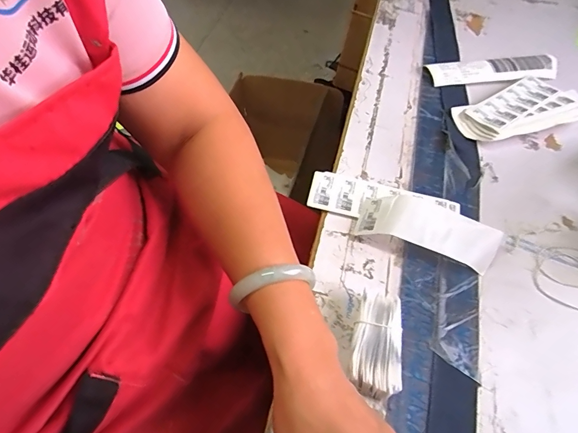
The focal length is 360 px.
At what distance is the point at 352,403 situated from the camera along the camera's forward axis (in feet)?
0.781

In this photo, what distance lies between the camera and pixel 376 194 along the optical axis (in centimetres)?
41.8

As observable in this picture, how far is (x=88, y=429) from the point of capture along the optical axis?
0.240 meters

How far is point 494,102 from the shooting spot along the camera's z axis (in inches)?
20.15

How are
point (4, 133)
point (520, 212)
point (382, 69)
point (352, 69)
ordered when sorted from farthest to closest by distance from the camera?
point (352, 69) → point (382, 69) → point (520, 212) → point (4, 133)

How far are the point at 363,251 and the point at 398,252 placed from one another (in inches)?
1.40

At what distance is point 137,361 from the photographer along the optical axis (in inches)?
10.44

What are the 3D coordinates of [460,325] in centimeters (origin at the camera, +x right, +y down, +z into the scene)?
(15.7, 10.1, 34.9)

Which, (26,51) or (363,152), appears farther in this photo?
(363,152)

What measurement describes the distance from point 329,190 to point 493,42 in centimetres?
55.2

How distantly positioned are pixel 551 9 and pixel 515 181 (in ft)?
1.590

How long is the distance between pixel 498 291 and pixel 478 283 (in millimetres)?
19

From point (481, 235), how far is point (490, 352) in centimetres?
11.2

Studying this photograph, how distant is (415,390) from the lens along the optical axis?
0.314m

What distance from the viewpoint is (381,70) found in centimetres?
56.6

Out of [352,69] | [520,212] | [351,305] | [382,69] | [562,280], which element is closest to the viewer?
[351,305]

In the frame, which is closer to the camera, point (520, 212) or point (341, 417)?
point (341, 417)

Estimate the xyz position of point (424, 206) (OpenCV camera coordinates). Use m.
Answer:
(0.139, -0.011, 0.388)

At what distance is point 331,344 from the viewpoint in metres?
0.263

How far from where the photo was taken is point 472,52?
0.669 m

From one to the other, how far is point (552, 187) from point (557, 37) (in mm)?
428

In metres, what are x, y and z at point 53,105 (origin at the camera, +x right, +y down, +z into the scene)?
(-0.120, -0.057, 0.174)

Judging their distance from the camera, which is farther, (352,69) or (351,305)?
(352,69)
